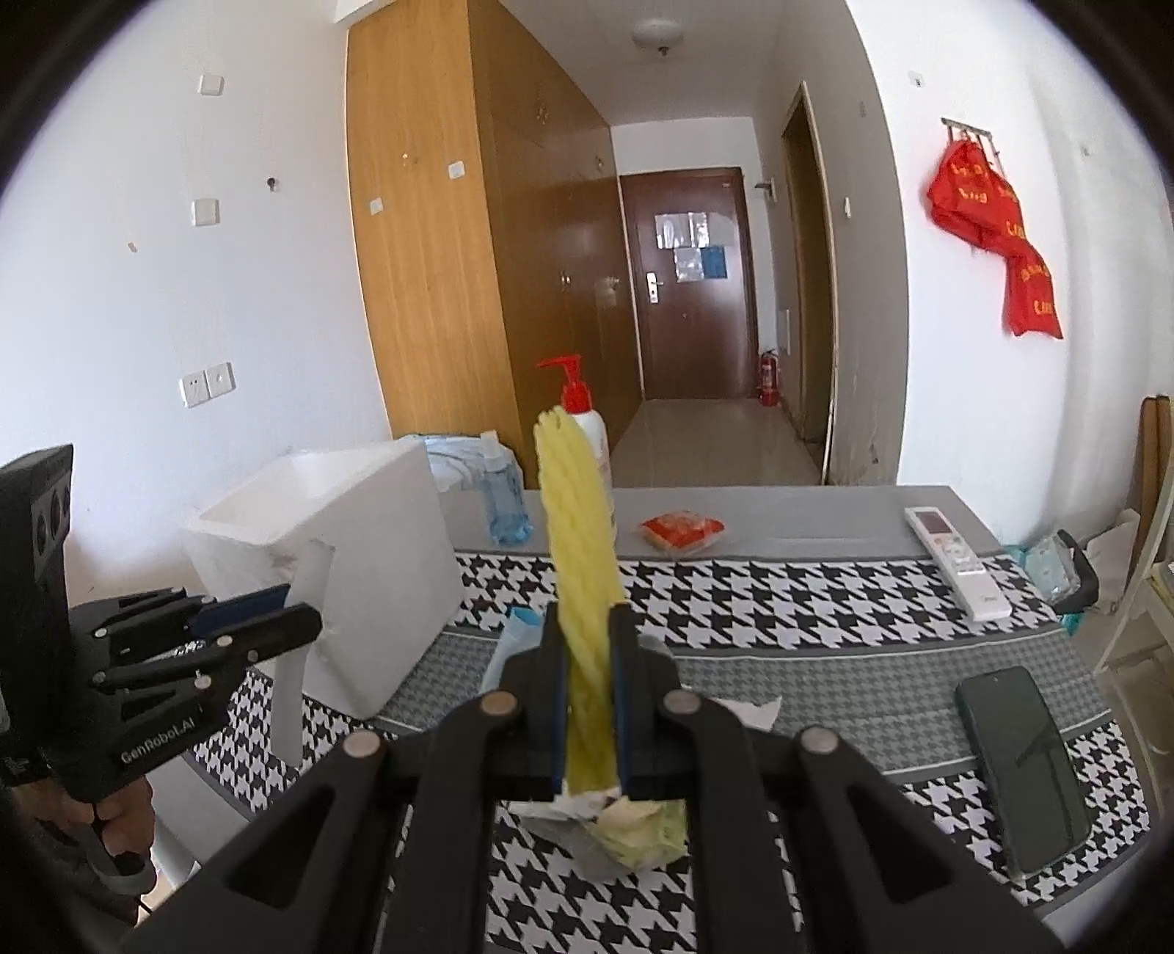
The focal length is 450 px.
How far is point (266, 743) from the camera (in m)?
0.255
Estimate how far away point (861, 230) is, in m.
1.174
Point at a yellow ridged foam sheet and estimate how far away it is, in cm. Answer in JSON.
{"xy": [588, 588], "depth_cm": 10.1}
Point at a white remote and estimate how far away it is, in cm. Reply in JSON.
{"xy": [955, 558], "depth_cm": 32.1}
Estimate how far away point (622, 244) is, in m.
3.237
